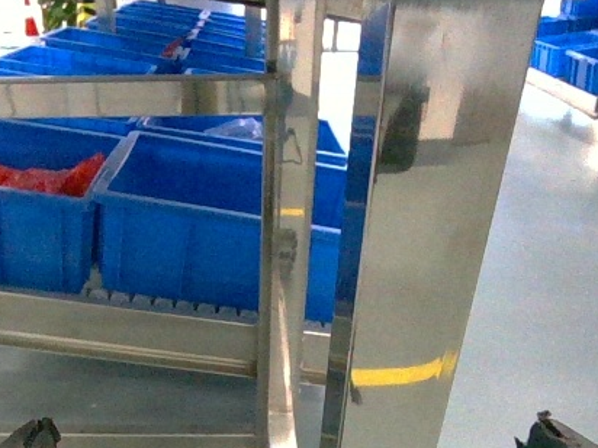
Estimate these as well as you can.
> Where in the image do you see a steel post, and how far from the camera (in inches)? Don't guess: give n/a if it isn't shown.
(411, 206), 6.5 inches
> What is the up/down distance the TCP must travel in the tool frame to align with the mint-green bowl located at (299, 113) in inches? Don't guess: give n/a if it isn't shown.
n/a
